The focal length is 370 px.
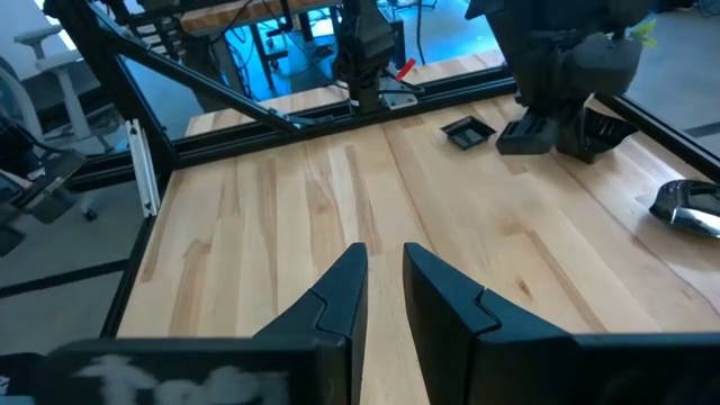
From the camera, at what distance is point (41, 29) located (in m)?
1.828

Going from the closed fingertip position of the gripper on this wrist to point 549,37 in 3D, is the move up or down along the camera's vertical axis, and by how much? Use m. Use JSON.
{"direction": "up", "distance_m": 0.173}

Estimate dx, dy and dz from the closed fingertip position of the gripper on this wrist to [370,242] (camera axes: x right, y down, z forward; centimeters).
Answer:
(0.5, 3.3, 34.3)

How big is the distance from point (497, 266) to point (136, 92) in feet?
1.824

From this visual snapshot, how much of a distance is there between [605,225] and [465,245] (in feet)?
0.526

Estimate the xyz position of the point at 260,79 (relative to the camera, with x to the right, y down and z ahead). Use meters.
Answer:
(-0.627, -0.777, 2.357)

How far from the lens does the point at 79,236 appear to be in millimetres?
1860

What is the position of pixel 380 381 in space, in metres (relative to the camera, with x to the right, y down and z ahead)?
(0.021, 0.165, 0.331)

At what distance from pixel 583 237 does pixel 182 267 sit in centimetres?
48.3

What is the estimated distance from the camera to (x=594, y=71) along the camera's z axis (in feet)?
1.138

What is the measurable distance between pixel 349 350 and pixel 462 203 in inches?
17.19

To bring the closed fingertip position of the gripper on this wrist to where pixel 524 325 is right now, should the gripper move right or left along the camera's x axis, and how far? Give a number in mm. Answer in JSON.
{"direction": "right", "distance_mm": 17}

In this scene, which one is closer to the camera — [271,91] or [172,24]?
[172,24]

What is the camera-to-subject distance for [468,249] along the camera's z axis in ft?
1.384

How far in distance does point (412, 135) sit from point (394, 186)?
0.413 ft

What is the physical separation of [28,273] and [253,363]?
2.314 meters

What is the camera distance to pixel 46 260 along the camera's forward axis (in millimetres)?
1772

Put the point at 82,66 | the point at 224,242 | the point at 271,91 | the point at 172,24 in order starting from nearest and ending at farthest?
the point at 224,242 → the point at 172,24 → the point at 82,66 → the point at 271,91

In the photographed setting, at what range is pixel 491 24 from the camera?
37.5 centimetres

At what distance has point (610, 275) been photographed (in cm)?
37.1

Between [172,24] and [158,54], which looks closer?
[158,54]

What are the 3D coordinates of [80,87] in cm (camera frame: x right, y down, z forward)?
(-127.0, -51.7, 166.4)

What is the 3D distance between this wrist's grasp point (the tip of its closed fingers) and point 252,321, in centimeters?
33.4

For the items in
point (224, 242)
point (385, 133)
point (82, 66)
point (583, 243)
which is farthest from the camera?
point (82, 66)

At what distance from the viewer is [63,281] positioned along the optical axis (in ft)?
5.408

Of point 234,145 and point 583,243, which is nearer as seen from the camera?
point 583,243

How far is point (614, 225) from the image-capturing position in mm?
413
